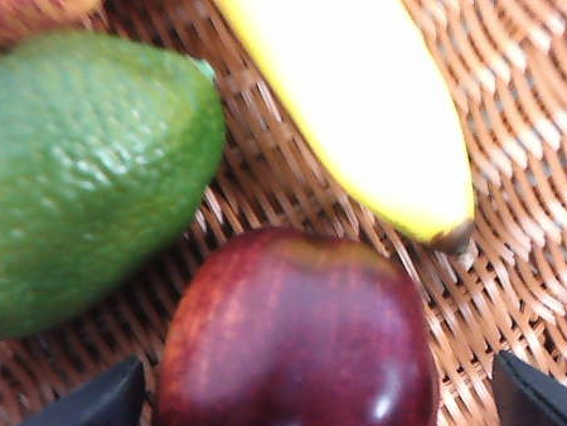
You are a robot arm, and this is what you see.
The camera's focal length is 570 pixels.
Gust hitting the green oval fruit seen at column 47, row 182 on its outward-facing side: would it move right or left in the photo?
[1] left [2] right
2

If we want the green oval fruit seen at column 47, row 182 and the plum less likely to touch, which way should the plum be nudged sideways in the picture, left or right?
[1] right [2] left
1

